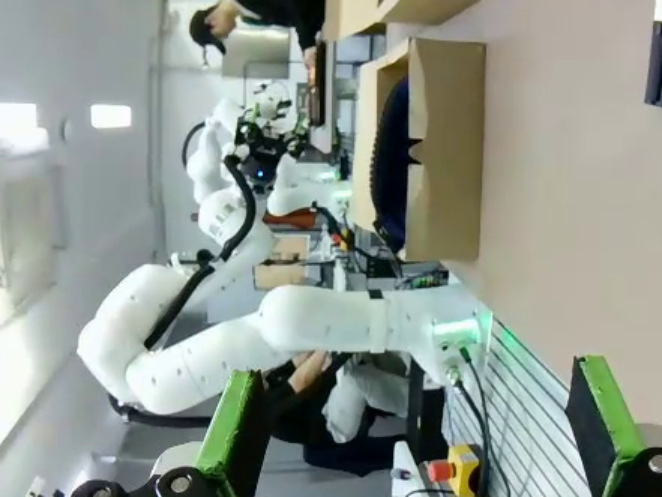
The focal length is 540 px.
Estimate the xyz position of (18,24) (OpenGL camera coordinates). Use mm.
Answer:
(-1756, 1209, -2507)

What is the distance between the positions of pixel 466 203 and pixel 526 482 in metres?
0.47

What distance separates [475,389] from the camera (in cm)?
93.8

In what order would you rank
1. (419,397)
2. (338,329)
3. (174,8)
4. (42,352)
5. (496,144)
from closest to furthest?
1. (496,144)
2. (338,329)
3. (419,397)
4. (42,352)
5. (174,8)

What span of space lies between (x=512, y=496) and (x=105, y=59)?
161.07 inches

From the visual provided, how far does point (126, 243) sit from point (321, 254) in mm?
2113

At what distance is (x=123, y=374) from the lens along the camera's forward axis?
924 millimetres

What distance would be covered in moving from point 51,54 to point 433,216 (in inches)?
126.83

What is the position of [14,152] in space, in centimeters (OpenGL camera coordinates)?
(-174.5, 51.0, -261.9)

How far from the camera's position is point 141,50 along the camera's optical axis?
4.66 m

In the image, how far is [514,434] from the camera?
80.2 cm

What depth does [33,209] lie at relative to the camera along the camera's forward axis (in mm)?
2881

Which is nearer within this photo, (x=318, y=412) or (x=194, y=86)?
(x=318, y=412)

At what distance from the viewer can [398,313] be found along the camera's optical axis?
94.8 centimetres

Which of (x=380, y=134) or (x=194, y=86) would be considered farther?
(x=194, y=86)

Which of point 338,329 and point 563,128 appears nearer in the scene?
point 563,128

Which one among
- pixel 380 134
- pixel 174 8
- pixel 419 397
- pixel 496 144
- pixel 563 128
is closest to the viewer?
pixel 563 128

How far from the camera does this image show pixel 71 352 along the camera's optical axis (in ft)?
10.88

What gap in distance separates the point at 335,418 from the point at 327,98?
5.866ft

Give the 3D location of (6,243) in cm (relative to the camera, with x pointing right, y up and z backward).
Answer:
(-173.9, 1.7, -257.2)

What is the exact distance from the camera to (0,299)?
248.7 cm

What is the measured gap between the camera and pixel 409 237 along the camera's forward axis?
57.9cm

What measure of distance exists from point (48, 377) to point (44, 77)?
1.79 metres
